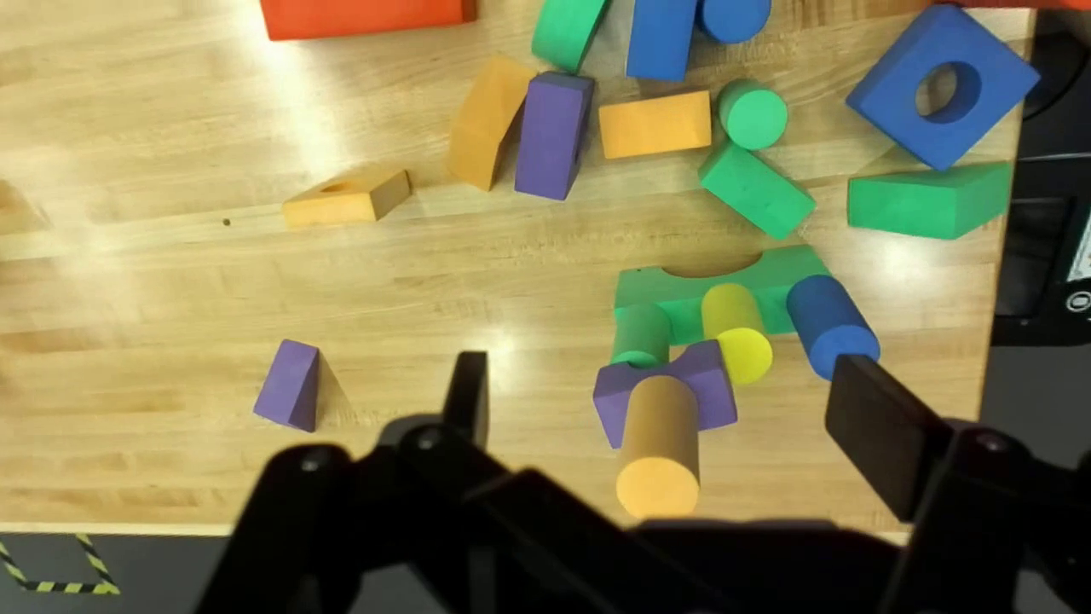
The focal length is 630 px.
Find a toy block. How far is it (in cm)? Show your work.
Pixel: (657, 126)
Opposite edges: (600, 132), (711, 118)
Apparent size = sqrt((711 - 600)**2 + (132 - 118)**2) = 112 px
Actual size ~ 7.6 cm
Distance from the camera = focal length * actual size / apparent size = 630 * 7.6 / 112 = 42.8 cm
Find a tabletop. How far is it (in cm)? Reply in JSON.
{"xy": [426, 282], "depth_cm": 55.6}
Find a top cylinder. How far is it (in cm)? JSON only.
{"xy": [661, 443], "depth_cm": 28.6}
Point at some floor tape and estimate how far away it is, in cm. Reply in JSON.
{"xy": [72, 587], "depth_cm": 238.9}
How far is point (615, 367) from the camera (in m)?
0.383
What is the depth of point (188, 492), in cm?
72.2
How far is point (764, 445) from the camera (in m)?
0.565
